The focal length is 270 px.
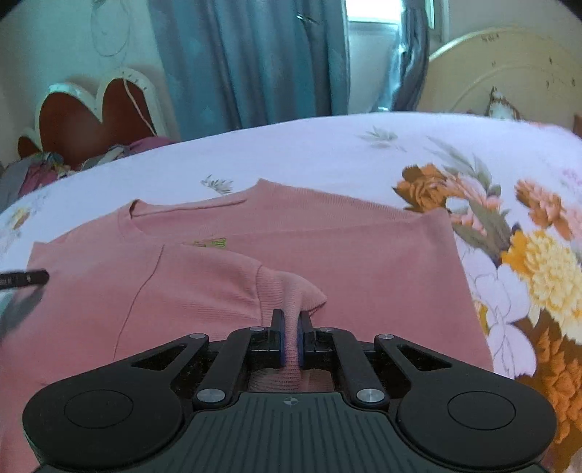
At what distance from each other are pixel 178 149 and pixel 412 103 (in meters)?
1.073

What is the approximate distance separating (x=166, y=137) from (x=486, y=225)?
4.872 ft

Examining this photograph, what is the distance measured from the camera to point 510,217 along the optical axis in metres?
0.223

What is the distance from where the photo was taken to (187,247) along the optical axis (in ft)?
0.767

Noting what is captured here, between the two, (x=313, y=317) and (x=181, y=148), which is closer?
(x=313, y=317)

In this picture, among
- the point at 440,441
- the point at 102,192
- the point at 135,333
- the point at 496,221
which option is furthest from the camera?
the point at 102,192

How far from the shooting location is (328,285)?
7.67 inches

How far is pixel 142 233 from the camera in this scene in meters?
0.274

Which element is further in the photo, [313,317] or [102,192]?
[102,192]

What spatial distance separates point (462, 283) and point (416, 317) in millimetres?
51

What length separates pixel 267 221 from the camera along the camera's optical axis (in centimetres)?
25.4

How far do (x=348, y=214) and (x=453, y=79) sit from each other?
1.272 metres

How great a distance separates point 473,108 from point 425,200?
1.280 m

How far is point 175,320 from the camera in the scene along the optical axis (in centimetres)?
17.7

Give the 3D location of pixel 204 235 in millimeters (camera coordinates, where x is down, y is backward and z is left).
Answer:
(-14, -250, 80)

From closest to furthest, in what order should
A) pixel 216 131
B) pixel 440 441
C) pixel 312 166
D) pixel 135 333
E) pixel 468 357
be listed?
pixel 440 441 → pixel 468 357 → pixel 135 333 → pixel 312 166 → pixel 216 131

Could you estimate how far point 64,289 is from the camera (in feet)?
0.709

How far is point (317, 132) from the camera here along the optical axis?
38.7cm

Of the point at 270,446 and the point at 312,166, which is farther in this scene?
the point at 312,166

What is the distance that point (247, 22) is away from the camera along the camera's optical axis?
0.849 m

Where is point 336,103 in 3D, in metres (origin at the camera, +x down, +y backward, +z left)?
(-0.644, -1.059, -0.207)

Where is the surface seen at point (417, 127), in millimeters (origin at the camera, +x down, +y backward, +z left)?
(-199, -372, -208)
